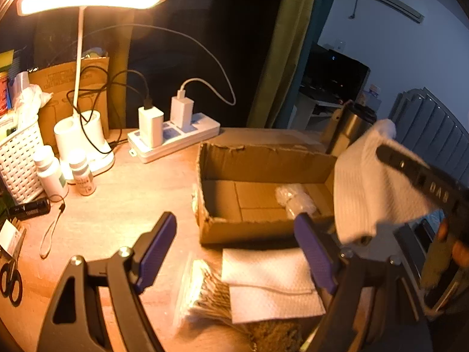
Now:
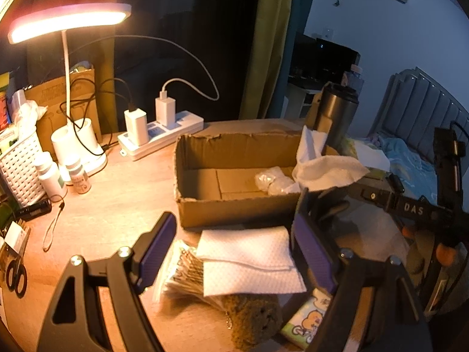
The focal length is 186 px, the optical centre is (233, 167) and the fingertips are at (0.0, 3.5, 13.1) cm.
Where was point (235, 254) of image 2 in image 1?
[261, 278]
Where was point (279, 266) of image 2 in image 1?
[302, 290]
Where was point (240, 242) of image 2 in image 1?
[264, 264]
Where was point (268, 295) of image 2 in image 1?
[294, 319]
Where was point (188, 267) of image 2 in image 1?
[212, 291]
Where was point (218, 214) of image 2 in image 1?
[241, 233]
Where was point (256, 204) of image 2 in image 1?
[280, 224]
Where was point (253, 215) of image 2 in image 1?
[276, 235]
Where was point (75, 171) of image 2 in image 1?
[79, 171]
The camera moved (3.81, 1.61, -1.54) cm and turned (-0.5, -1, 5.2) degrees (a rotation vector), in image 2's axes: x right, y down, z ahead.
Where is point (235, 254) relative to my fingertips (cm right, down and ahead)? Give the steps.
In image 1: (261, 278)
Lens distortion: too large to triangulate
Depth ~ 17.1 cm
Right of the camera ~ 0.2 cm
Down from the camera ~ 8.6 cm
Offset = (right, down, depth) - fingertips = (0.2, 8.6, 17.1) - (0.0, 3.5, 13.1) = (0.2, 5.1, 4.0) cm
Would closing now pinch that exact spot? no
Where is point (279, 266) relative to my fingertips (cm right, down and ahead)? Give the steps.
In image 1: (302, 290)
Lens distortion: too large to triangulate
Depth ~ 16.4 cm
Right of the camera ~ 4.6 cm
Down from the camera ~ 9.9 cm
Offset = (right, down, depth) - fingertips = (4.6, 9.9, 16.4) - (0.0, 3.5, 13.1) = (4.6, 6.4, 3.3) cm
Would closing now pinch that exact spot? no
